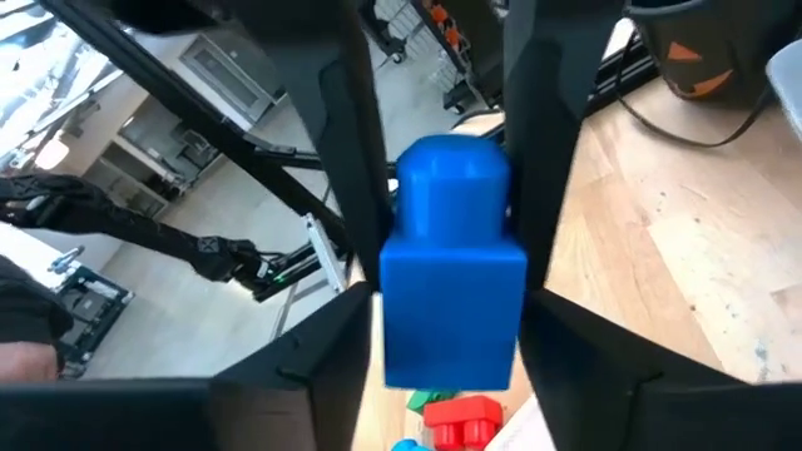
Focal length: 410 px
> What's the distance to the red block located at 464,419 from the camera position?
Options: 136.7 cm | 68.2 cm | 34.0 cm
34.0 cm
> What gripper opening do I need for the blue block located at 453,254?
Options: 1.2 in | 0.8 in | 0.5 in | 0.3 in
1.2 in
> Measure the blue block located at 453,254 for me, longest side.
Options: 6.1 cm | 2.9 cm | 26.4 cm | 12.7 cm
6.1 cm
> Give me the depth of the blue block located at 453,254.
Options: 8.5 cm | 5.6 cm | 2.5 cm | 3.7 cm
8.5 cm
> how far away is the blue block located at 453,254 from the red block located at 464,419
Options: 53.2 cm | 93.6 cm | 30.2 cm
30.2 cm
